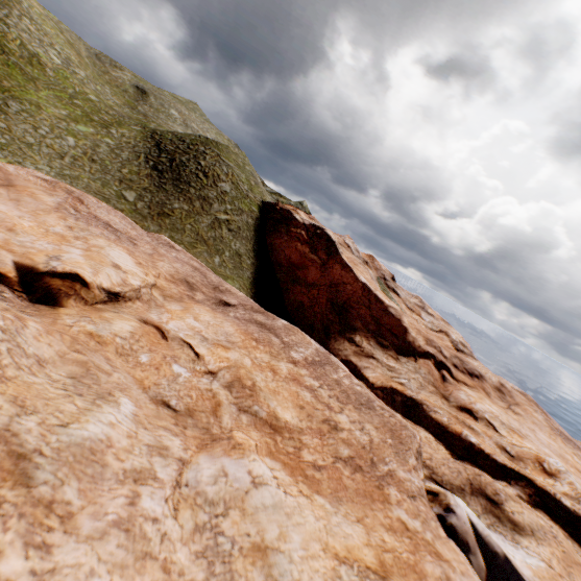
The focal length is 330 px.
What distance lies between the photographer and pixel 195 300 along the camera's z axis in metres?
21.7

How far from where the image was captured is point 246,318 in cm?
2200

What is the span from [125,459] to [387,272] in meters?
47.7

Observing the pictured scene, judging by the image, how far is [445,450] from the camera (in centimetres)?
2545

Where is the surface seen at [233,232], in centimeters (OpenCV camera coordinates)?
(-608, -622, 3499)

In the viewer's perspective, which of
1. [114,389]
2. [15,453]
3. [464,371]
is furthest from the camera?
[464,371]

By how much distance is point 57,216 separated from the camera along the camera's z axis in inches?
787

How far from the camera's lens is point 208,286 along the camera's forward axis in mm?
23691

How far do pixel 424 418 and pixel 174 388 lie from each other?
21265 millimetres

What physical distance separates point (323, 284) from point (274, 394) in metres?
19.6

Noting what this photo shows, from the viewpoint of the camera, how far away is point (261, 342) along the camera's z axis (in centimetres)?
2014

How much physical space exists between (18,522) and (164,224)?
25650 millimetres

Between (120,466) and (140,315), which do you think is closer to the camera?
(120,466)

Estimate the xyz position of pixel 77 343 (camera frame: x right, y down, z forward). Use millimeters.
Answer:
(-8543, 2119, 13220)

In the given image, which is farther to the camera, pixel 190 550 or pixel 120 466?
pixel 120 466

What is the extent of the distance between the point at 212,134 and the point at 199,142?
35616mm

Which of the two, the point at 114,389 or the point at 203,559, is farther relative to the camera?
the point at 114,389

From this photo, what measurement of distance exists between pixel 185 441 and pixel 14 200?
59.0ft

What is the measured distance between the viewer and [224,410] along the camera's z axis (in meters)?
14.7

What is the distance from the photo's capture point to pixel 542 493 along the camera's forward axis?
23.4 m

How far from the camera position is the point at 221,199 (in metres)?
35.9

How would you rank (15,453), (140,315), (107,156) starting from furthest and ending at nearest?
(107,156) > (140,315) > (15,453)

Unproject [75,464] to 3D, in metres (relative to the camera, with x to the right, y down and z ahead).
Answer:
(-5.94, 4.80, 9.18)
